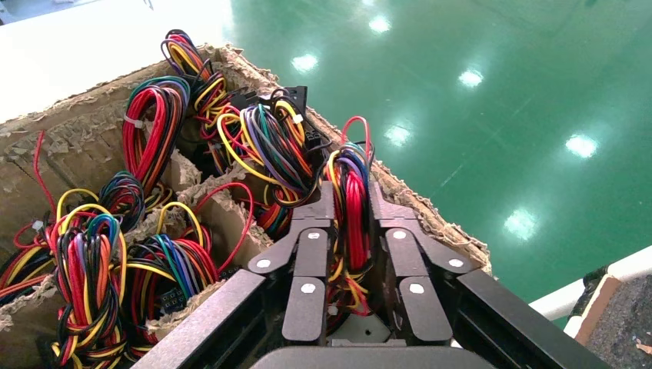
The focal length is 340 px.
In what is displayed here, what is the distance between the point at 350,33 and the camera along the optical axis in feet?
6.151

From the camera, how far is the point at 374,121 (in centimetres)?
150.3

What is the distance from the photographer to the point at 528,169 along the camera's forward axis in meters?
1.403

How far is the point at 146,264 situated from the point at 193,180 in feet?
0.187

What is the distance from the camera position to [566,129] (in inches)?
61.46

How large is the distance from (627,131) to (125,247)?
6.880ft

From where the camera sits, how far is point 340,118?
149.5 centimetres

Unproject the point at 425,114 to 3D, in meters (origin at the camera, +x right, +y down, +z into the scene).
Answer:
(0.451, -0.339, 1.549)

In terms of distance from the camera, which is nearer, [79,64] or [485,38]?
[79,64]

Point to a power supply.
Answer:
(350,222)

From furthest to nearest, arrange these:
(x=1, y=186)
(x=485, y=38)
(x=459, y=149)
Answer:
(x=485, y=38), (x=459, y=149), (x=1, y=186)

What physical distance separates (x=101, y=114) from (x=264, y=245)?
0.493 feet

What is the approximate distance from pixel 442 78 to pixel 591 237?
966 millimetres

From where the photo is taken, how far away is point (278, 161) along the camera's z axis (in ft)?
0.632

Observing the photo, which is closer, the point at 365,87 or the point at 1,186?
the point at 1,186

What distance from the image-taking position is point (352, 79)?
1654mm

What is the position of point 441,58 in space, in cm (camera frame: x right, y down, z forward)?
(61.2, -69.8, 180.0)

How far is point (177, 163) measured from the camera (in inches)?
8.70
